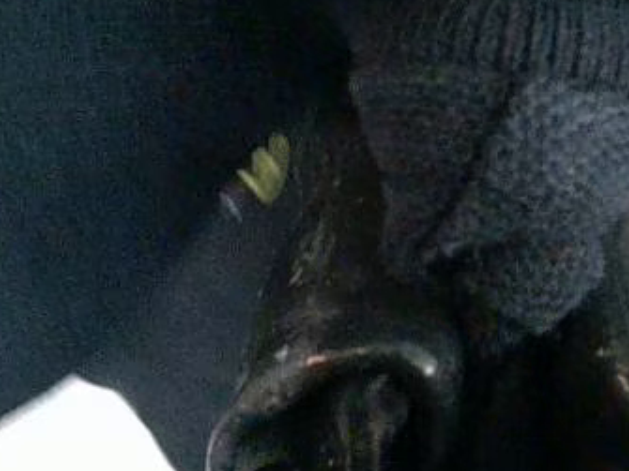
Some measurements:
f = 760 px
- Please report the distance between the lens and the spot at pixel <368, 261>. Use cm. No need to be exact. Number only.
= 6
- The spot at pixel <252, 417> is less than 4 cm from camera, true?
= No.
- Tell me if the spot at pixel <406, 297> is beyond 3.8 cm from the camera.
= Yes.
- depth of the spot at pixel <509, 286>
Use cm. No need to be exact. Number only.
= 6
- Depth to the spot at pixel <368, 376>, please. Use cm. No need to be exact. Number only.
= 6
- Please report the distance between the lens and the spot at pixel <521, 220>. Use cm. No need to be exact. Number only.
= 5
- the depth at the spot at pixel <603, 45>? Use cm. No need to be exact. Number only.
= 5
